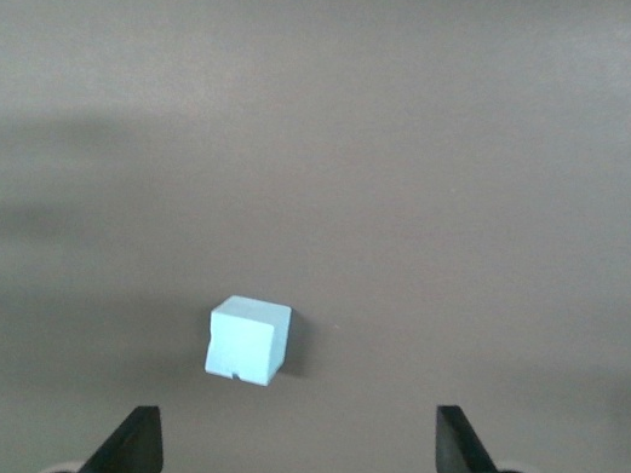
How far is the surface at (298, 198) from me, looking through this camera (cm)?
approx. 45.6cm
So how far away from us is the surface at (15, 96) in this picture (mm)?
approx. 487mm
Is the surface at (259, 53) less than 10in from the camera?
no
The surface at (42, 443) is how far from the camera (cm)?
approx. 54.1cm
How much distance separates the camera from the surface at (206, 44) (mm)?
approx. 450mm
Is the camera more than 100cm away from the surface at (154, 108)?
no
